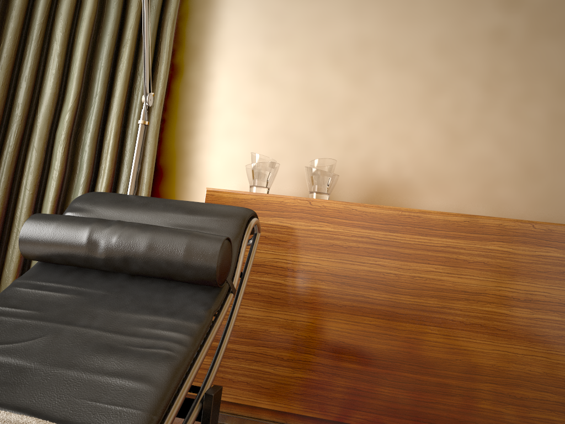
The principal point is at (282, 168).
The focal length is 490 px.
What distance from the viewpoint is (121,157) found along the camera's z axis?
229 centimetres

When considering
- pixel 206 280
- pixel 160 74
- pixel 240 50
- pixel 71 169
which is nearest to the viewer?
pixel 206 280

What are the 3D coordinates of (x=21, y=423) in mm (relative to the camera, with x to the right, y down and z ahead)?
(-319, 312, 595)

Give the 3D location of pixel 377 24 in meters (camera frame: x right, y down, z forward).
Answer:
(0.49, -0.74, 2.51)

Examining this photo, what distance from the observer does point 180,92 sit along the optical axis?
262 cm

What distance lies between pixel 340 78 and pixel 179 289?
1.56m

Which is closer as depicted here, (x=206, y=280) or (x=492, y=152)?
(x=206, y=280)

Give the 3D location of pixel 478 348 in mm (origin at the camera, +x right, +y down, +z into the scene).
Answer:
(707, 650, 1761)

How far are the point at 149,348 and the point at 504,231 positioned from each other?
1.36 meters

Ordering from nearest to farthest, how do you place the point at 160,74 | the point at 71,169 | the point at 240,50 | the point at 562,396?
the point at 562,396, the point at 71,169, the point at 160,74, the point at 240,50

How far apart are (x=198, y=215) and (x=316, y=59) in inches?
54.1

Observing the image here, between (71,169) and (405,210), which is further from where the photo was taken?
(71,169)

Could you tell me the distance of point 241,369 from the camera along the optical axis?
1.88 metres

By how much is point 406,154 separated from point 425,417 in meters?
1.14

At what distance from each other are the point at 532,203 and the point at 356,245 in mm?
932

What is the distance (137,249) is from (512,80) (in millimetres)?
1953

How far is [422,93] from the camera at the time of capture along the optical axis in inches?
94.7

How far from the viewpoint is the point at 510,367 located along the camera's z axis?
5.69 ft

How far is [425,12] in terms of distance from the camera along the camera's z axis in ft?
8.13

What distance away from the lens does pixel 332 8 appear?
2565mm

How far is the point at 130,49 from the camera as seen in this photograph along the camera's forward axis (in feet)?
7.58

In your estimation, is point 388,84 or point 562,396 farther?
point 388,84

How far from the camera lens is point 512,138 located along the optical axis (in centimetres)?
230
